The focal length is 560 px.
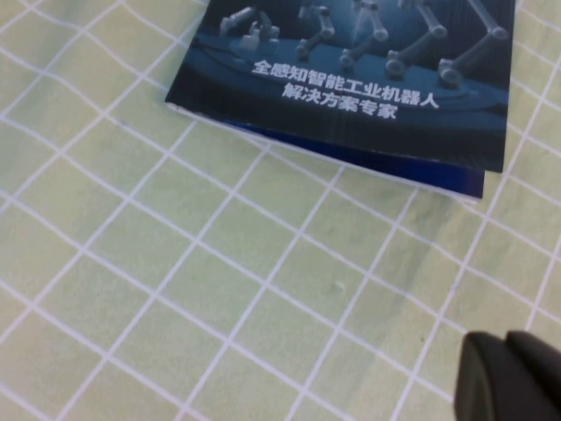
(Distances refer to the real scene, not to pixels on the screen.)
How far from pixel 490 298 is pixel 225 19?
25.9 centimetres

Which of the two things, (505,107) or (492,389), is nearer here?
(492,389)

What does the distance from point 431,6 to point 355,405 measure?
0.30 m

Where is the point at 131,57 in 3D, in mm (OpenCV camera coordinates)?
(-100, -102, 380)

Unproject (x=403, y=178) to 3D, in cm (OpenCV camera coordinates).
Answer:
(8.2, -2.1, 37.6)

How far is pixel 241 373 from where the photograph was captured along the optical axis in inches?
12.05

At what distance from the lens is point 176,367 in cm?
30.1

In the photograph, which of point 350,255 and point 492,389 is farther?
point 350,255

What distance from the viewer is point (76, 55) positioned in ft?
1.23

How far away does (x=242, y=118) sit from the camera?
14.50 inches

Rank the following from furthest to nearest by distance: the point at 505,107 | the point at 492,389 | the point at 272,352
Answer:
the point at 505,107
the point at 272,352
the point at 492,389

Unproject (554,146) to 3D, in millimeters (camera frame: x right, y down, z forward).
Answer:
(198, -47, 414)

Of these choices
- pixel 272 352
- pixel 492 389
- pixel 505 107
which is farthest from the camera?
pixel 505 107

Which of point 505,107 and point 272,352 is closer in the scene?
point 272,352

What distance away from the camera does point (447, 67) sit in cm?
40.9

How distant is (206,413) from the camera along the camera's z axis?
29.4cm

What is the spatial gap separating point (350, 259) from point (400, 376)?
7.3 cm

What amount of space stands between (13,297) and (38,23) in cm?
18.7

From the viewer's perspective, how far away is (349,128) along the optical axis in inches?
14.73

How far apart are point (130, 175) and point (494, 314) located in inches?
9.41

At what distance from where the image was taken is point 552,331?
0.35 m

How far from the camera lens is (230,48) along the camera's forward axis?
39.1cm

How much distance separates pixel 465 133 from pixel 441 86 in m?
0.04
